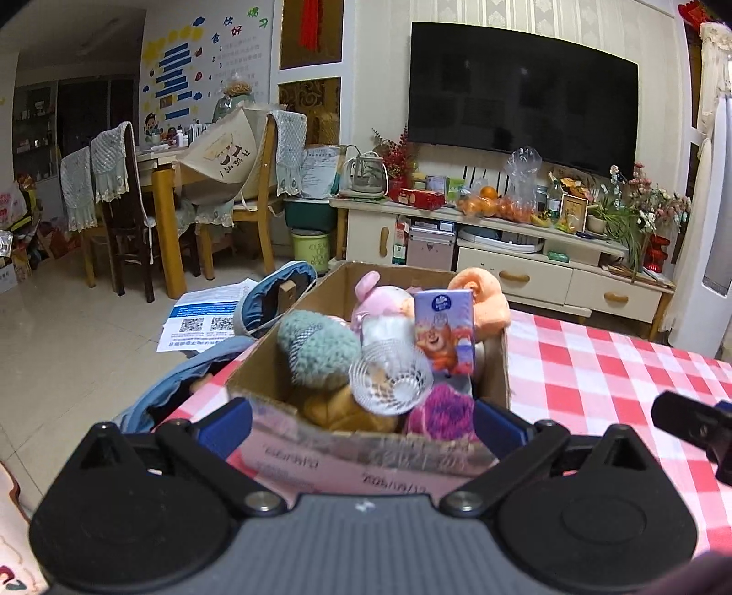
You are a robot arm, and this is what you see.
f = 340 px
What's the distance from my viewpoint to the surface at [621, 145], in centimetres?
110.5 centimetres

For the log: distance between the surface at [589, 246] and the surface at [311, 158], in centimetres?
136.2 centimetres

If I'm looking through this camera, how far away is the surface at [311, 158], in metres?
1.564 metres

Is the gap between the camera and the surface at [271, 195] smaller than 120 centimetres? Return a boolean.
False

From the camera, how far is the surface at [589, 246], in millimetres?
1182 millimetres

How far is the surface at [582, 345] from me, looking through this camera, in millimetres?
465 millimetres

